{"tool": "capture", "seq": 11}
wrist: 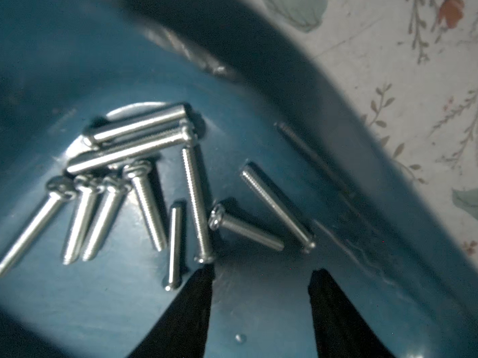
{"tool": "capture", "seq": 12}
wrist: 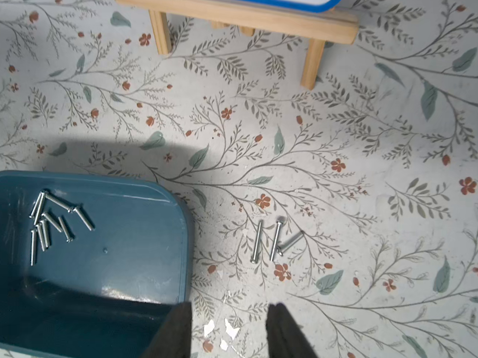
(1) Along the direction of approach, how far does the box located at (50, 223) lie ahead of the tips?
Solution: 194 mm
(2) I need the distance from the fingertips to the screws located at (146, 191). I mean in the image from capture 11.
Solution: 59 mm
